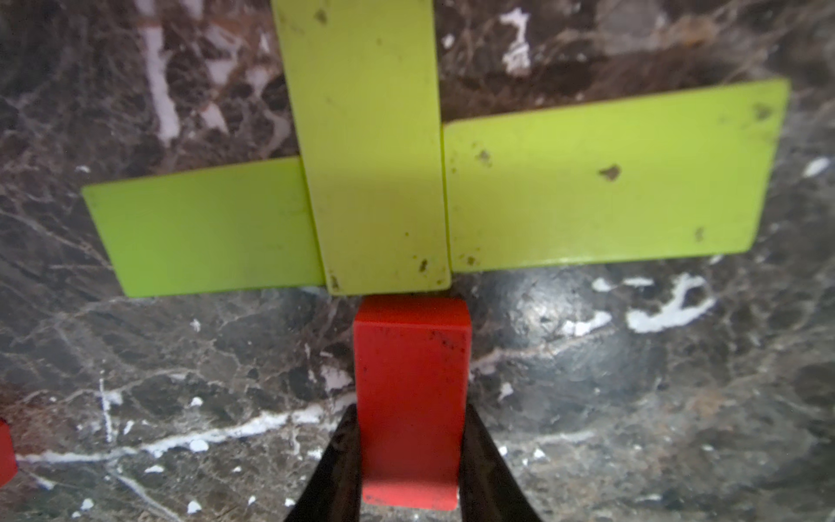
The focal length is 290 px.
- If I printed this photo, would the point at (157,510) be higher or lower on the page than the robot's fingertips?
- Lower.
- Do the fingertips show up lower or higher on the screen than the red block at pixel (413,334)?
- Lower.
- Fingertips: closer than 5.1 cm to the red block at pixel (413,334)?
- Yes.
